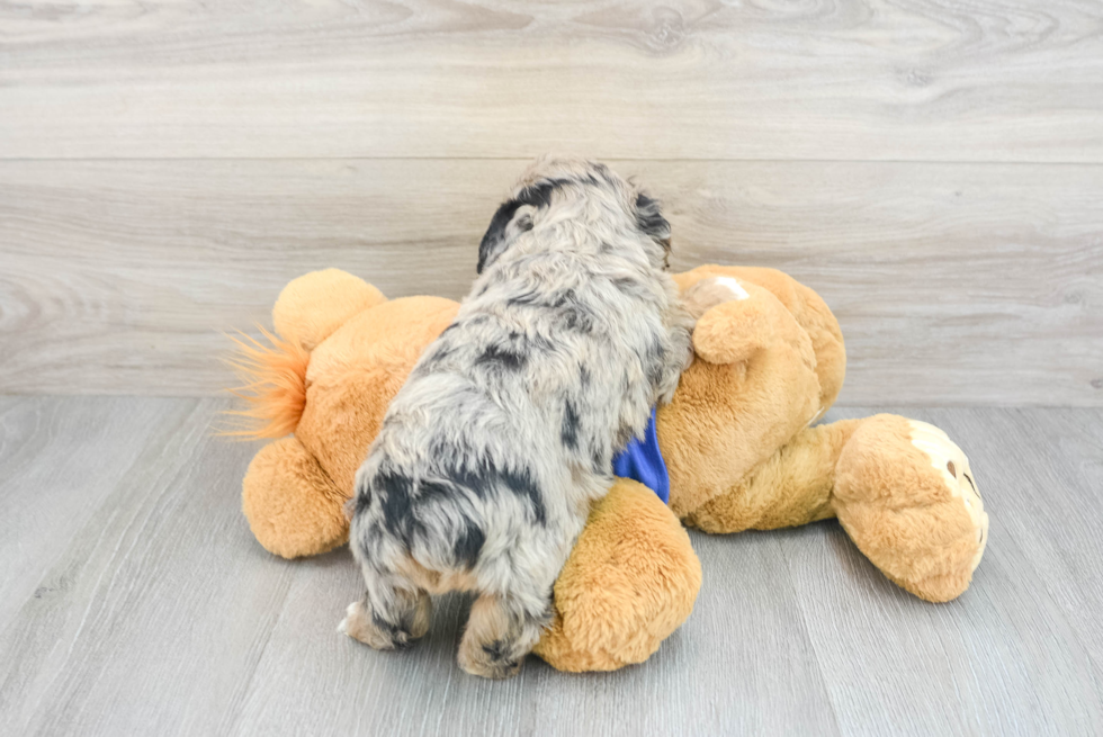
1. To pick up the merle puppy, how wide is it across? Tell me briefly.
Probably around 4.9 inches.
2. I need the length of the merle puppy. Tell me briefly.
Approximately 11.7 inches.
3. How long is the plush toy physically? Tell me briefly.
Around 19.6 inches long.
